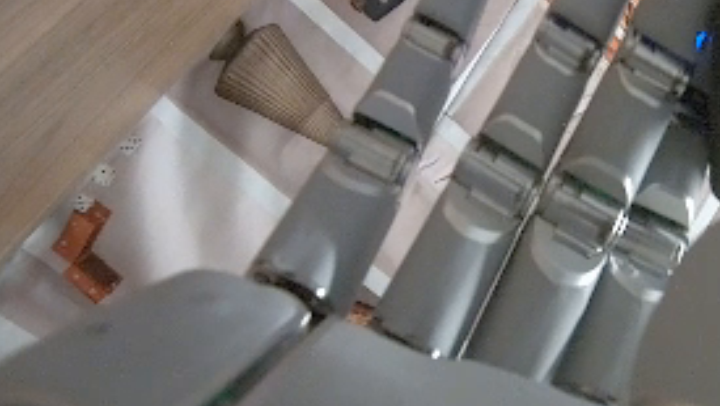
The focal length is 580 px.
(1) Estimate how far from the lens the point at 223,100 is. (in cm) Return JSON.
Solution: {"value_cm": 56}
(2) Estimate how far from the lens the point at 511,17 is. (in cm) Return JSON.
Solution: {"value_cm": 59}
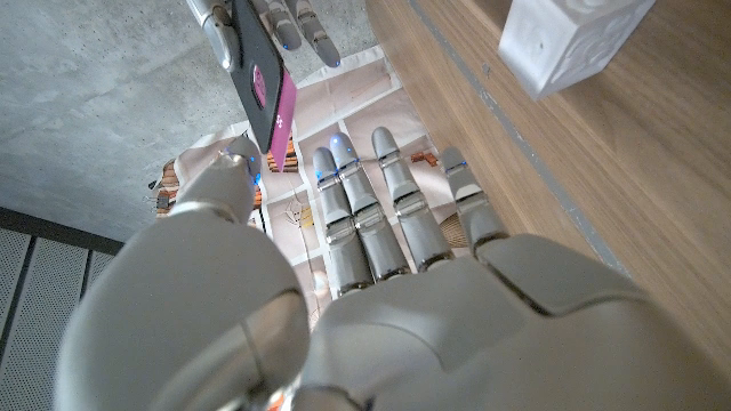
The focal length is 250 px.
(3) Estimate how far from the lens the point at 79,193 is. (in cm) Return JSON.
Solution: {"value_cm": 103}
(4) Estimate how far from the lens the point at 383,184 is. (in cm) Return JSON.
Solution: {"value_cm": 64}
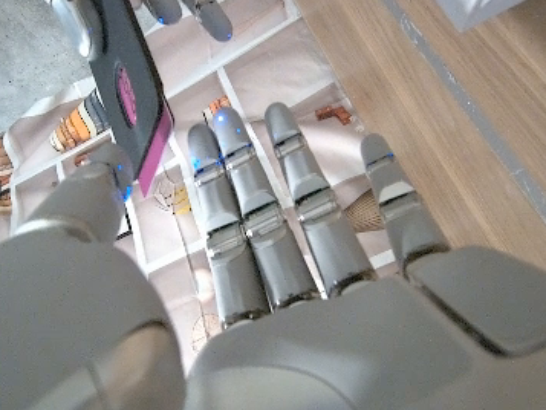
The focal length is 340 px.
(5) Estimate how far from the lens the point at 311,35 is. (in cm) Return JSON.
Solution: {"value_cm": 73}
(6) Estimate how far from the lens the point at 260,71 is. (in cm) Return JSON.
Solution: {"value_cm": 74}
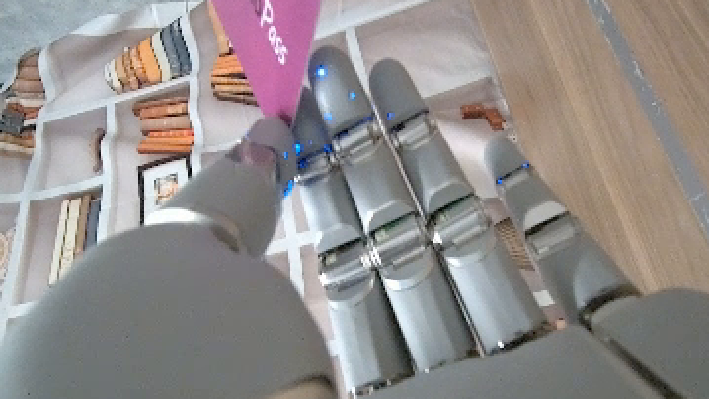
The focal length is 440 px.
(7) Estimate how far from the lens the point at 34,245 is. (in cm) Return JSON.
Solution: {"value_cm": 73}
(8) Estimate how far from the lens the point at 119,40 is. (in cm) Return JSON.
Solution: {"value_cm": 90}
